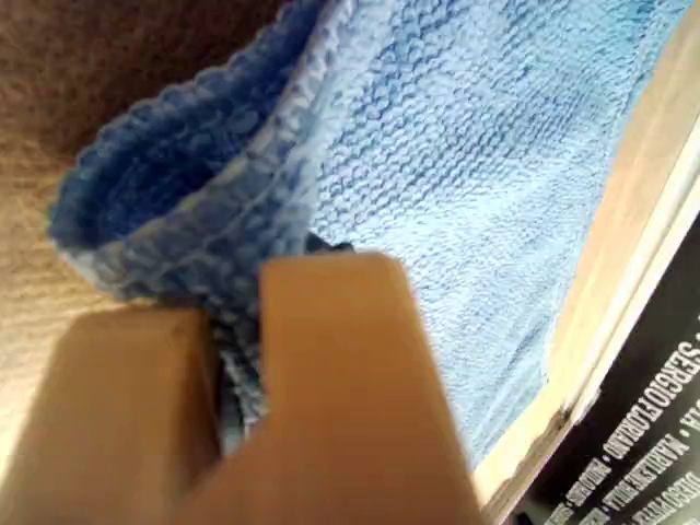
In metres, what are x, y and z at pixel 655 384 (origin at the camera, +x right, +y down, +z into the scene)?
(0.363, 0.125, 0.631)

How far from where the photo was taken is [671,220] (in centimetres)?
39.0

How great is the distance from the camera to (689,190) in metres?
0.36

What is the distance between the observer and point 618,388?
68.9 cm

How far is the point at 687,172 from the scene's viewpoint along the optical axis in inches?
13.85

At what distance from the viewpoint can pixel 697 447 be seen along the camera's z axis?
25.84 inches

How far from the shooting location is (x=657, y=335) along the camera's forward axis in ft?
1.88

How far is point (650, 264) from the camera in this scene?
429 millimetres

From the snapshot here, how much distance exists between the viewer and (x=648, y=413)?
68.2 centimetres

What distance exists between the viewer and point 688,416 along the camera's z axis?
0.63 metres
